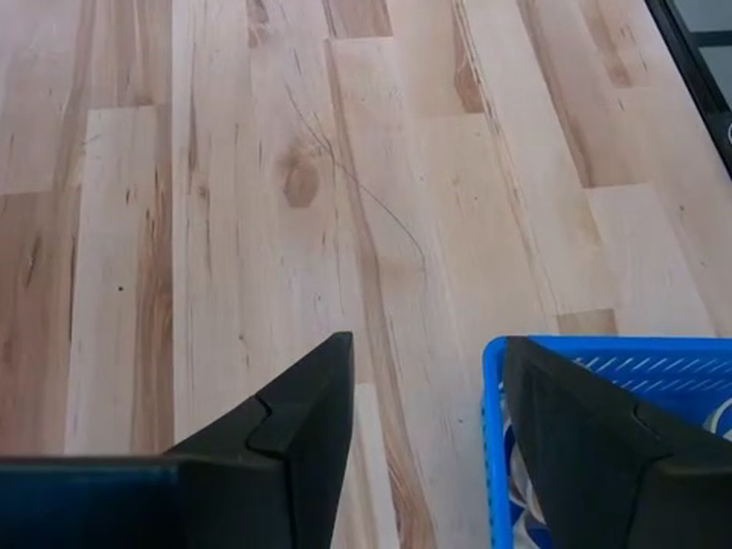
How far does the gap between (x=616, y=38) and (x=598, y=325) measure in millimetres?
203

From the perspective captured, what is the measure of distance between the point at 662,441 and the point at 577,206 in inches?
9.01

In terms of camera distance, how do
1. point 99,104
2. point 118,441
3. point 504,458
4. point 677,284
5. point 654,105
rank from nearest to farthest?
point 504,458 < point 118,441 < point 677,284 < point 99,104 < point 654,105

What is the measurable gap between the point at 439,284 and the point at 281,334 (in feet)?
0.265

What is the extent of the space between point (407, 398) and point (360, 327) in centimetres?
4.0

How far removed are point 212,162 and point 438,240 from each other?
0.413 feet

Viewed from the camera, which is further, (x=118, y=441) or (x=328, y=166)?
(x=328, y=166)

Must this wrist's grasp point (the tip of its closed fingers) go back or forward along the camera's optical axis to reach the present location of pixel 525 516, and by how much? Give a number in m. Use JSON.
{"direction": "forward", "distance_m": 0.060}

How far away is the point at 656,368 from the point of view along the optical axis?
0.624 ft

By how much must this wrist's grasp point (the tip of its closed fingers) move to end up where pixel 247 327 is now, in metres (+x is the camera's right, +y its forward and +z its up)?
(-0.069, 0.123, -0.005)

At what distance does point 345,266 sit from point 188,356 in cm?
8.4

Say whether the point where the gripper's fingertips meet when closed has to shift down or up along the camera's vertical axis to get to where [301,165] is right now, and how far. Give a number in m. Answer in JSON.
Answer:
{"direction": "up", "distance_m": 0.078}

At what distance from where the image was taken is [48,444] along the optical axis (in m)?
0.208

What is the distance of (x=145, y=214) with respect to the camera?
0.823 feet

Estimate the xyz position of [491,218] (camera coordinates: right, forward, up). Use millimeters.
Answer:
(67, 261, 30)

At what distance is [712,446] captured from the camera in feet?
0.194

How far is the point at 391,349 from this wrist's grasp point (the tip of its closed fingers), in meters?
0.123

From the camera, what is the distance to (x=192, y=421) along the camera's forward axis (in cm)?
21.5

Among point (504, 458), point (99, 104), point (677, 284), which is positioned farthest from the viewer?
point (99, 104)

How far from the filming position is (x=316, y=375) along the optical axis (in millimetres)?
83

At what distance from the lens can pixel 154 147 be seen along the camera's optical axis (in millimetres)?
266

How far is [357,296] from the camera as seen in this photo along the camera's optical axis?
0.789 ft

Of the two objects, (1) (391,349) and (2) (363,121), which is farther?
(2) (363,121)

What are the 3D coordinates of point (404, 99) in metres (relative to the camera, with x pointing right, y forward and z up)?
(0.023, 0.288, 0.102)

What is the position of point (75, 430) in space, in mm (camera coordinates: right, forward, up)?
(-122, 211, -66)

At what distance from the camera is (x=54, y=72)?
0.281 metres

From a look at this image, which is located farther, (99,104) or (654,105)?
(654,105)
